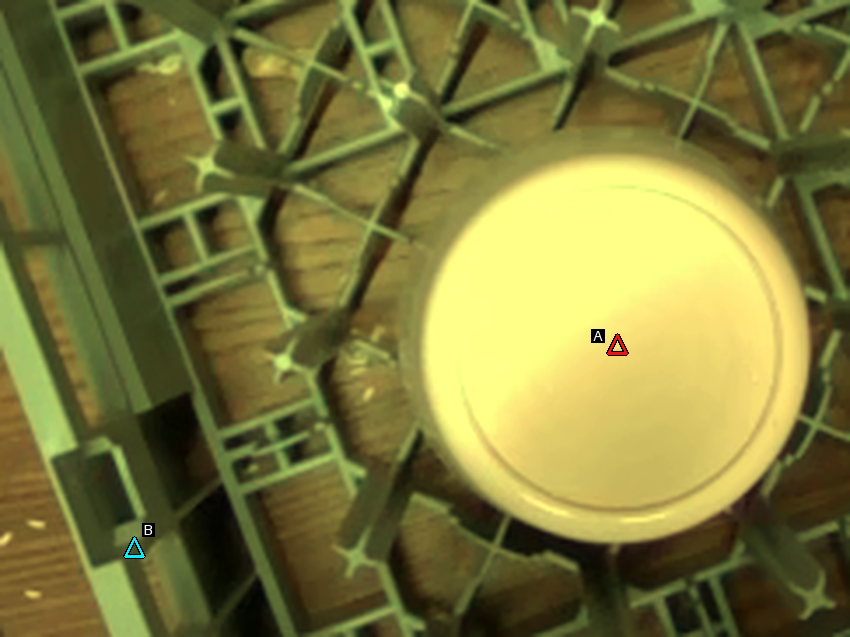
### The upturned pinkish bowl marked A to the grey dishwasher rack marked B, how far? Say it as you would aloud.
thirteen centimetres

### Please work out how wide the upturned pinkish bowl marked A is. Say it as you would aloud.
ten centimetres

